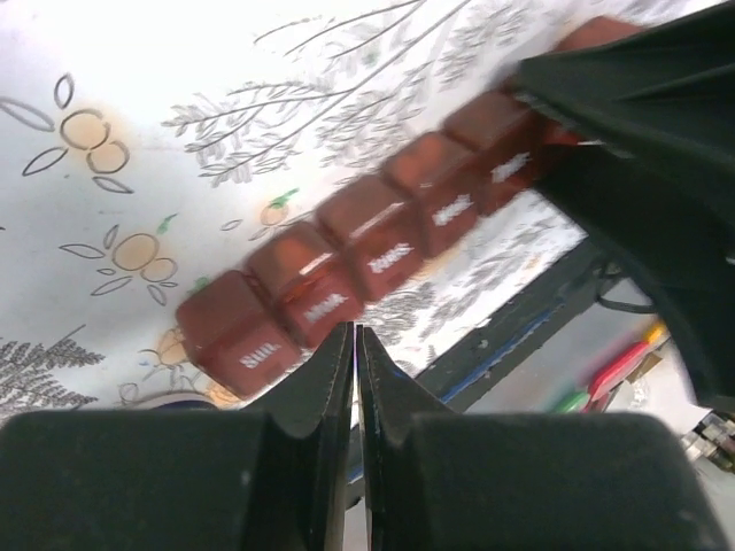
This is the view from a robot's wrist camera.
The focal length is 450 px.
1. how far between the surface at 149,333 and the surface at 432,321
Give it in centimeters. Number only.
16
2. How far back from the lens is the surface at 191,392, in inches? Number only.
7
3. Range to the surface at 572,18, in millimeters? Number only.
169
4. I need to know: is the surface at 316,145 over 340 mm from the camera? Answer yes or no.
No
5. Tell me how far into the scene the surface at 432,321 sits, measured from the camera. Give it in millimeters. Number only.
259
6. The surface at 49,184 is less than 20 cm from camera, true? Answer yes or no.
Yes
